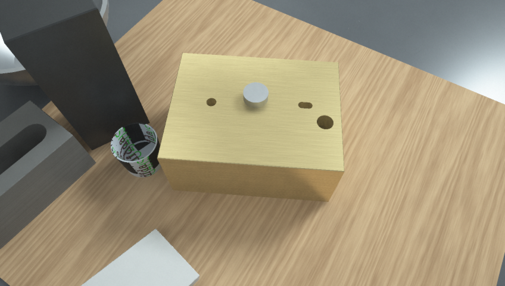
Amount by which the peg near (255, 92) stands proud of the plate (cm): 0.8
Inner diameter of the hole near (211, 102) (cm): 0.9
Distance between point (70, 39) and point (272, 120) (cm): 15.8
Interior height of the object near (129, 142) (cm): 3.0
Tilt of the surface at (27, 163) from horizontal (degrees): 0
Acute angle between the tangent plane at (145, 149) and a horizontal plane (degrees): 0
